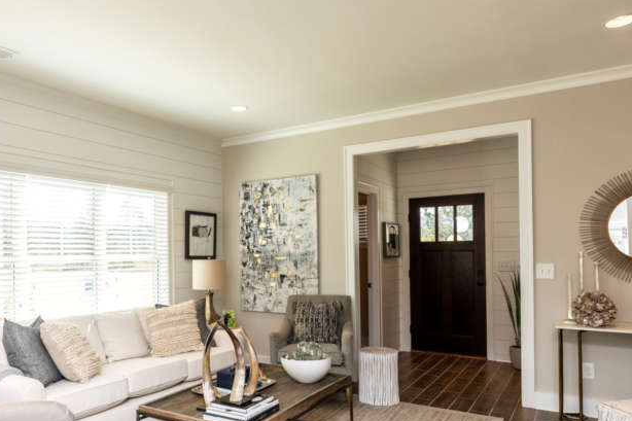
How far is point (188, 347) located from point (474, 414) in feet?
7.59

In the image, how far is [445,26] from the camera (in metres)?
3.29

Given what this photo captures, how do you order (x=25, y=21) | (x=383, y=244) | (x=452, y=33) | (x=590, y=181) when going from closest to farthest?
1. (x=25, y=21)
2. (x=452, y=33)
3. (x=590, y=181)
4. (x=383, y=244)

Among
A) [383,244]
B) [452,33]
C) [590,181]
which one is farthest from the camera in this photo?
[383,244]

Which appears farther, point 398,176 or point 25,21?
point 398,176

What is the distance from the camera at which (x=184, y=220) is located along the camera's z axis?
522cm

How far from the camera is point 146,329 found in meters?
4.00

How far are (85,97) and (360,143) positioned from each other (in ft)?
8.48

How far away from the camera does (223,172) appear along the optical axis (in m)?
5.91

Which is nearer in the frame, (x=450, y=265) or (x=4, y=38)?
(x=4, y=38)

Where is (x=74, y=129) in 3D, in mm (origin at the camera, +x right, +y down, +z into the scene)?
(-2022, -684, 4083)

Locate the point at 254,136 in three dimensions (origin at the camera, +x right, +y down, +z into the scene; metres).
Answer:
(-0.70, -0.81, 5.69)

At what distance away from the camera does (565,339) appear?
4.30 m

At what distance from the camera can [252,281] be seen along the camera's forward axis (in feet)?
18.3

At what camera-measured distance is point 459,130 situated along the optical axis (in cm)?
475

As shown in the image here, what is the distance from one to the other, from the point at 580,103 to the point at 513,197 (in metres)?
1.98

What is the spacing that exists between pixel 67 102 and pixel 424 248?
4614mm

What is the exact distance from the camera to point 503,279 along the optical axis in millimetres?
6218

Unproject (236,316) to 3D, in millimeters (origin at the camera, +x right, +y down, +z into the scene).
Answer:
(-912, 1201, 5635)

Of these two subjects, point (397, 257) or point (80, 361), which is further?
point (397, 257)

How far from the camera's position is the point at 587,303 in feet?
13.0

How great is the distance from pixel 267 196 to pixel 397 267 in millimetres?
2212

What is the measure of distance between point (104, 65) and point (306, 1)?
62.2 inches
